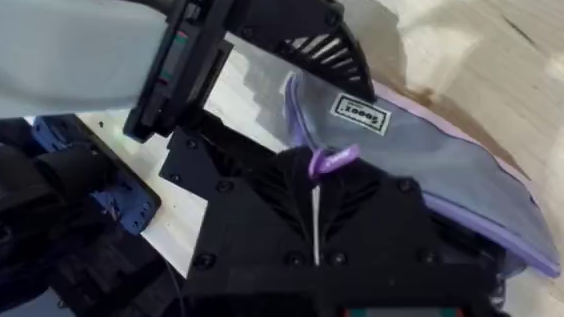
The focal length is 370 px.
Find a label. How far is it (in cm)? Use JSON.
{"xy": [351, 108], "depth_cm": 24.9}
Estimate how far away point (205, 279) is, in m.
0.10
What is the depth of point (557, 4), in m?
0.26
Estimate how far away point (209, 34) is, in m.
0.18
